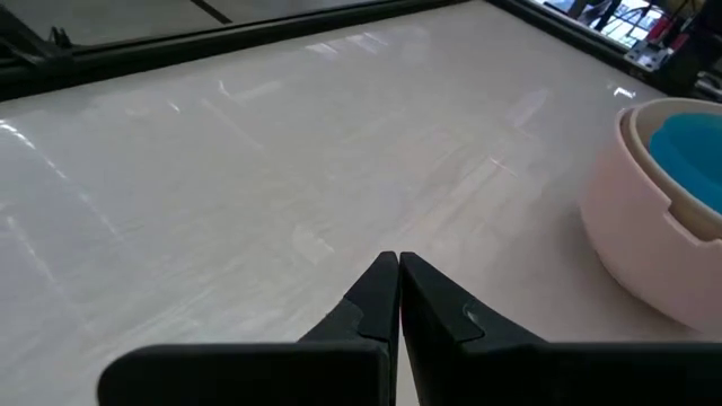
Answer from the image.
what depth is the spot at (651, 42) at
Reply in plain English. Answer: Approximately 65.7 cm.
Could you estimate how far the spot at (385, 228) is from the camera? Reply in plain English. Answer: About 27.0 cm from the camera.
Roughly how much farther back than the spot at (686, 141) is the spot at (445, 105)? Reply in plain English. Answer: 14.7 cm more distance.
Please report the distance between the lens and the spot at (31, 237). Reply in plain English. Answer: Roughly 19.8 cm from the viewpoint.
Estimate the distance between the camera and the spot at (193, 36). Reply in plain English. Answer: Maybe 36.8 cm.
